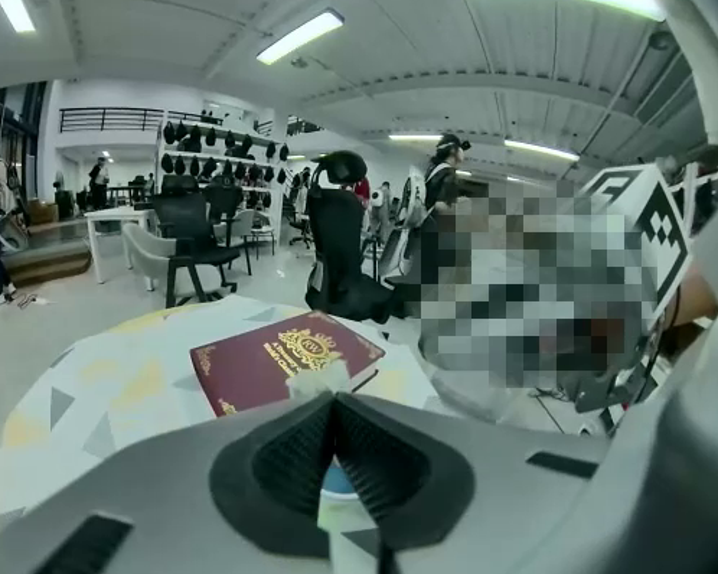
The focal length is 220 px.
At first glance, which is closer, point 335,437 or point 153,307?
point 335,437

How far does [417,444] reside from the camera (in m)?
0.074

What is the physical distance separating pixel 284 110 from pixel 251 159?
1.378 m

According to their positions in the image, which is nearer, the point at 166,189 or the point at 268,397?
the point at 268,397

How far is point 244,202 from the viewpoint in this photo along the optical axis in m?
2.982

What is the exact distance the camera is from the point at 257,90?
2662mm

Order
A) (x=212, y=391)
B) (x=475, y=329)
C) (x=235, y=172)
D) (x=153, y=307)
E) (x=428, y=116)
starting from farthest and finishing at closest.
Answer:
(x=428, y=116)
(x=235, y=172)
(x=153, y=307)
(x=212, y=391)
(x=475, y=329)

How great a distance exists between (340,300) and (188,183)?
1.802 meters

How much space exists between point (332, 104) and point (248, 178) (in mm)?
1935

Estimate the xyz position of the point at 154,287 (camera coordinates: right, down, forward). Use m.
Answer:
(-1.956, 0.008, 1.562)

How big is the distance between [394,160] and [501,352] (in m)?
5.504

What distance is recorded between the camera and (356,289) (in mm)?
1094

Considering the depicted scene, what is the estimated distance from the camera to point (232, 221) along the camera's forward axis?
1629 mm

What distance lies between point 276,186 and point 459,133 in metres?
3.703

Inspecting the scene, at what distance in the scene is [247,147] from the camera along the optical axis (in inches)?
102.84

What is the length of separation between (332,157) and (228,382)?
37.16 inches

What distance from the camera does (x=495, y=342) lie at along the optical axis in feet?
0.412

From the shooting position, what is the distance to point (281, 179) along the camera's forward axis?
328.0 centimetres

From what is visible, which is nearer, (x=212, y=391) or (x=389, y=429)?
(x=389, y=429)

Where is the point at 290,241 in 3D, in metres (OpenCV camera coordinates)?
(-1.332, -0.900, 4.061)

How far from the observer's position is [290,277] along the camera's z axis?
2510 millimetres

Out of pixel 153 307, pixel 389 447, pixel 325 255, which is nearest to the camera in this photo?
pixel 389 447

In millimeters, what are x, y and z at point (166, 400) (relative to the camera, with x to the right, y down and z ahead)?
(-232, 143, 187)
